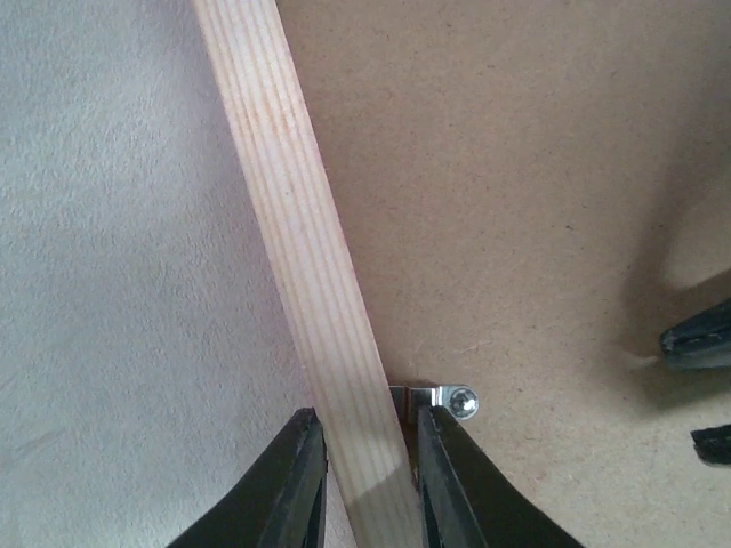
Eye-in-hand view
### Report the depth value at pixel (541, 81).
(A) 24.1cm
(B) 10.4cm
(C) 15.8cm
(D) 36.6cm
B

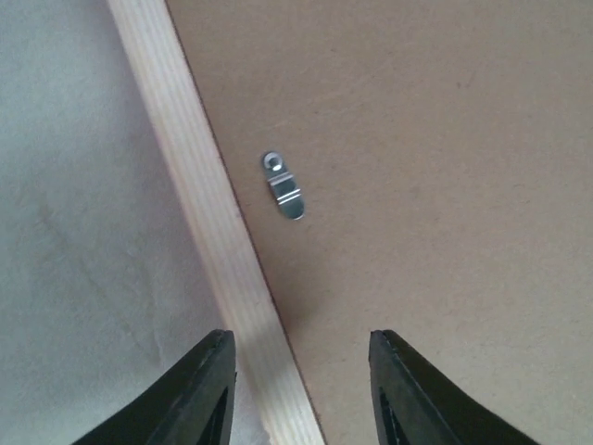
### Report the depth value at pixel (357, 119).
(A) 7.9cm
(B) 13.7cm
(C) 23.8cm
B

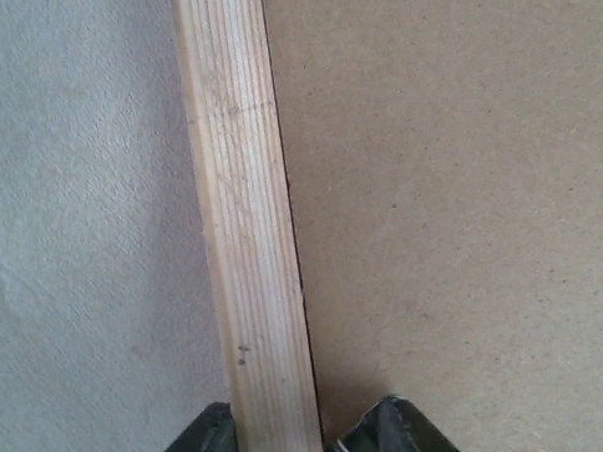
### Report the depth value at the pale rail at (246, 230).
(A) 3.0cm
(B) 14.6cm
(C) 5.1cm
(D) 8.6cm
D

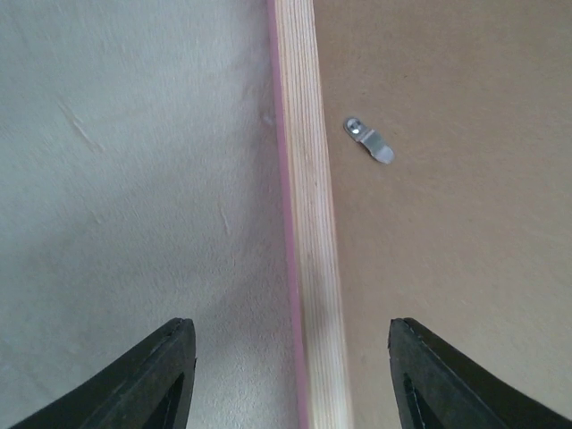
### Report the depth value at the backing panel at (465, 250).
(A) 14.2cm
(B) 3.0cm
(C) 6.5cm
A

